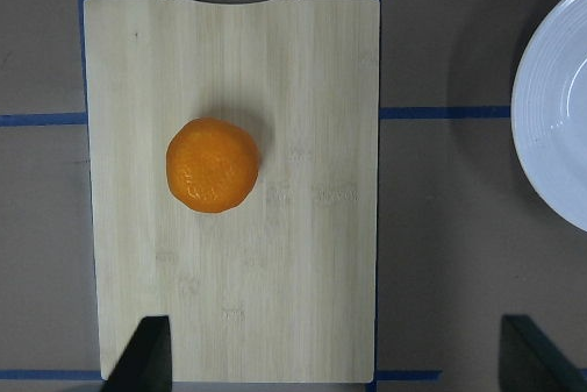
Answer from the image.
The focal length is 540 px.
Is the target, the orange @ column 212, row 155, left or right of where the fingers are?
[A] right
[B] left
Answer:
B
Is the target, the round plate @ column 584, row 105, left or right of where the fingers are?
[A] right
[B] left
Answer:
A
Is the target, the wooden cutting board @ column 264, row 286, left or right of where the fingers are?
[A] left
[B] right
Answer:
A
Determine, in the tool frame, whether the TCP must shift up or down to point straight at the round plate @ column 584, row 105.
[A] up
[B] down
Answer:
A
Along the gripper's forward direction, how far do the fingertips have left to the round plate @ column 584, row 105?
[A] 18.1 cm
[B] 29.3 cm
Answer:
B
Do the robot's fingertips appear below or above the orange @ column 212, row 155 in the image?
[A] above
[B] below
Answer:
B
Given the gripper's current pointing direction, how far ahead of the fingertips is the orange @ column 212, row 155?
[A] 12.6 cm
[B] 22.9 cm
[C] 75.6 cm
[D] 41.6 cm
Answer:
B
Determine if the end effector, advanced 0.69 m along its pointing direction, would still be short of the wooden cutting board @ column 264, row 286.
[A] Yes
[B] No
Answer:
B
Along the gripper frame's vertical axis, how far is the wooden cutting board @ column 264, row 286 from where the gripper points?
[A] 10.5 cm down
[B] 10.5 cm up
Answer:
A
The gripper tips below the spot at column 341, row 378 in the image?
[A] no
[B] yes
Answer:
A
